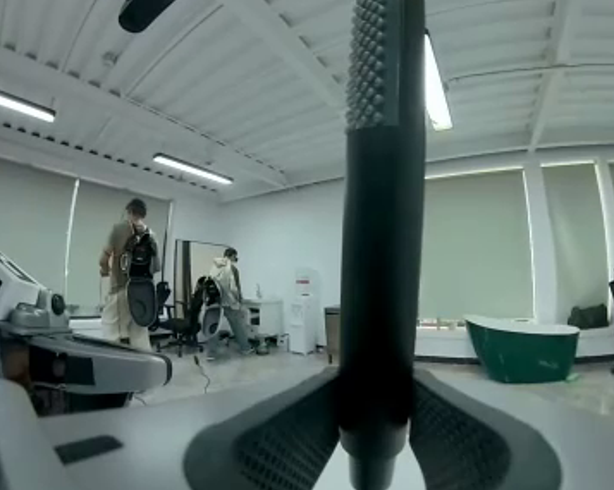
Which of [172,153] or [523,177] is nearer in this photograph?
[523,177]

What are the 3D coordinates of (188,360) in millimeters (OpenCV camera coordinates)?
(-1791, 1657, 3661)

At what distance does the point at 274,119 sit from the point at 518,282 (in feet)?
12.555

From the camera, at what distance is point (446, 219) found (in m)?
3.401

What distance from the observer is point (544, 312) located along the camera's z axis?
93.62 inches

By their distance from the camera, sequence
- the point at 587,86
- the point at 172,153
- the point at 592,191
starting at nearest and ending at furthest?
the point at 587,86 → the point at 592,191 → the point at 172,153

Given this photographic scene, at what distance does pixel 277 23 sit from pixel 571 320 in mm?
4404

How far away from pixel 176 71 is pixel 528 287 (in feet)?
15.777

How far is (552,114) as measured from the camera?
1.953 m

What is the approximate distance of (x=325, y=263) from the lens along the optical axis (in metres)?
4.294

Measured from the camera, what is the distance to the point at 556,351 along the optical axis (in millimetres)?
1763

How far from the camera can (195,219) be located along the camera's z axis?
5636mm

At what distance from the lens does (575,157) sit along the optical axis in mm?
2216

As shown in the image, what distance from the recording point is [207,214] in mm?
5801

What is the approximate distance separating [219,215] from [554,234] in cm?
630.9

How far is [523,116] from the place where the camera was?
2.193 meters

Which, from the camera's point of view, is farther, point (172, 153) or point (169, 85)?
point (172, 153)

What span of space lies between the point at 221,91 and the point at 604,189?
4.864 m

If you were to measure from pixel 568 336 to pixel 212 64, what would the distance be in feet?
14.515

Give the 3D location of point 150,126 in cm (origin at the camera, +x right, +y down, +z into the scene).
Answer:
(-204.0, -145.6, 305.2)

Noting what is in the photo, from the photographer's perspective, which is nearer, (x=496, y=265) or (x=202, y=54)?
(x=202, y=54)

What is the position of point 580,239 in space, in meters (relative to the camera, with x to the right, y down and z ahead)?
(3.412, -0.055, 2.151)

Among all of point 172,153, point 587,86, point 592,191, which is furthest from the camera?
point 172,153
